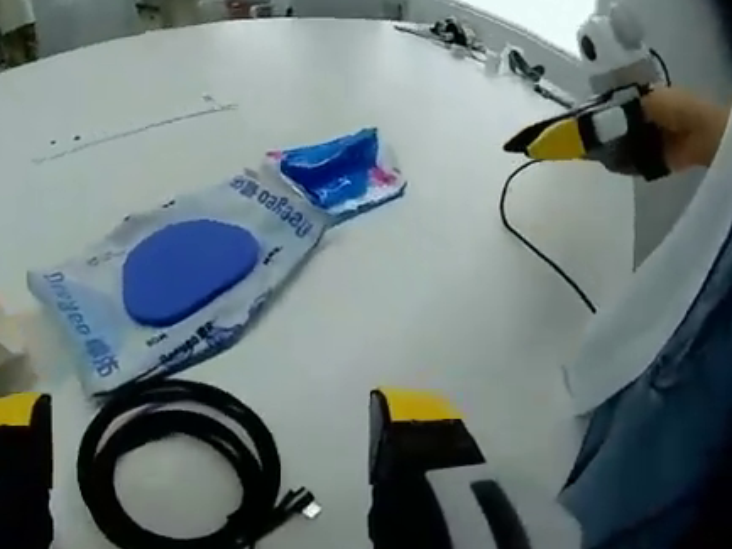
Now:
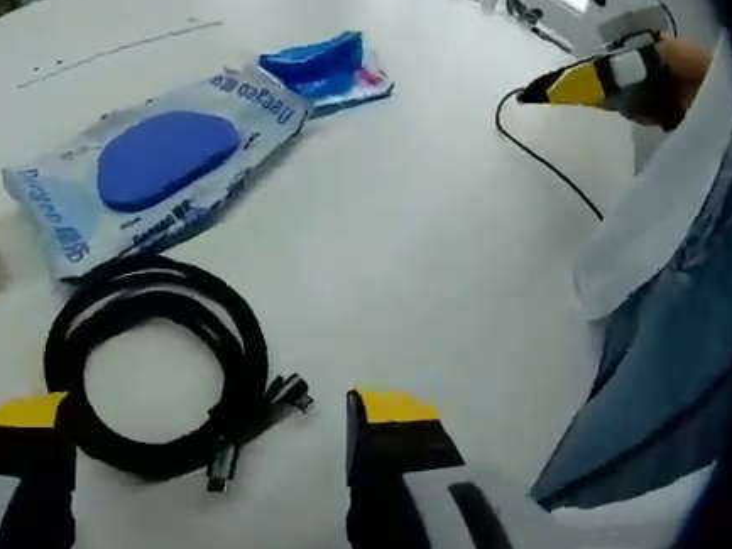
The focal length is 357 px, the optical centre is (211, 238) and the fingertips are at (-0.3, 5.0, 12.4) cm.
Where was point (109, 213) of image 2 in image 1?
[135, 328]
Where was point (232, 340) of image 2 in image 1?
[250, 456]
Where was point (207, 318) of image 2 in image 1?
[226, 435]
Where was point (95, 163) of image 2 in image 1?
[120, 271]
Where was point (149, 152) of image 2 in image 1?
[173, 265]
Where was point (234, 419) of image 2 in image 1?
[251, 527]
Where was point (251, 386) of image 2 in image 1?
[265, 496]
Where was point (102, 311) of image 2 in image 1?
[129, 424]
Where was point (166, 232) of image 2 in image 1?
[191, 352]
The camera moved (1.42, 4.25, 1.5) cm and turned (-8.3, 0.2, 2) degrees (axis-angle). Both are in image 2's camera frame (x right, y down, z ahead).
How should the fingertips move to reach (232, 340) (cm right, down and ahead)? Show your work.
In image 1: (250, 456)
Lens distortion: too large to triangulate
Depth ≈ 16.2 cm
Right of the camera ≈ 1.0 cm
Down from the camera ≈ 4.8 cm
From the fingertips = (right, down, depth) - fingertips = (1.0, 4.8, 16.2) - (-0.3, 5.0, 12.4) = (1.3, -0.2, 3.8) cm
Between the fingers? no
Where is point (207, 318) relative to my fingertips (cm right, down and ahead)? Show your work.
In image 1: (226, 435)
Lens distortion: too large to triangulate
Depth ≈ 17.2 cm
Right of the camera = (x - centre x) · depth / focal length = (207 - 211) · 17.2 / 357 = -0.2 cm
Down from the camera = (y - centre y) · depth / focal length = (318 - 238) · 17.2 / 357 = 3.9 cm
From the fingertips = (right, down, depth) - fingertips = (-0.2, 3.9, 17.2) - (-0.3, 5.0, 12.4) = (0.1, -1.1, 4.8) cm
Between the fingers? no
